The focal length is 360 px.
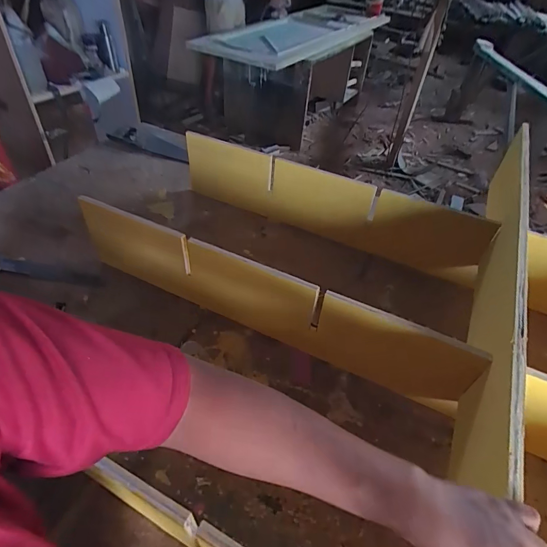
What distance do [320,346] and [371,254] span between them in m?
0.372

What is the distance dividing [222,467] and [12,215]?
1107mm

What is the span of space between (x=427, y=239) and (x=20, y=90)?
208.9 cm

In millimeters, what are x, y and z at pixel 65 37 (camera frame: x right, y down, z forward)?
(-1259, -1428, 2202)

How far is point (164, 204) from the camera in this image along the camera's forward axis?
1.137m

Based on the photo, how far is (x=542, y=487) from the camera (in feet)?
2.042

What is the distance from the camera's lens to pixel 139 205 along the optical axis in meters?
1.159

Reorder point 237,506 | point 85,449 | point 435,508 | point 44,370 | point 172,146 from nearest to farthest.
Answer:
point 44,370
point 85,449
point 435,508
point 237,506
point 172,146

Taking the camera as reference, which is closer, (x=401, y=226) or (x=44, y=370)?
(x=44, y=370)

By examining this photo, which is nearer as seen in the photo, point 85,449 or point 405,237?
point 85,449

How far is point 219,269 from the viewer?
29.15 inches

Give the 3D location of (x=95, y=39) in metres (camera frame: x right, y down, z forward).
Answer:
(-1.072, -1.411, 2.195)

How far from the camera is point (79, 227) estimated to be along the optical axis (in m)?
1.003

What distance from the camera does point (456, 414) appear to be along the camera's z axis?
66.4 cm

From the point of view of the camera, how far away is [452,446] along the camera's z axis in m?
0.663

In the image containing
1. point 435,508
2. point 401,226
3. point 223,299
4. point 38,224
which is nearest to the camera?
point 435,508

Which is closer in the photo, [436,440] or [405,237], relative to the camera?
[436,440]

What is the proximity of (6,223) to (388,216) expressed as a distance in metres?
1.110

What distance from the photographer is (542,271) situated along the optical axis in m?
0.846

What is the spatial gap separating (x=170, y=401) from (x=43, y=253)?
924 mm

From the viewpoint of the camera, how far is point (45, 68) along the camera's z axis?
1886mm

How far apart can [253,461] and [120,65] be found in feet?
8.307

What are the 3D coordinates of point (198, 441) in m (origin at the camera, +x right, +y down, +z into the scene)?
(-0.071, 0.158, 0.344)
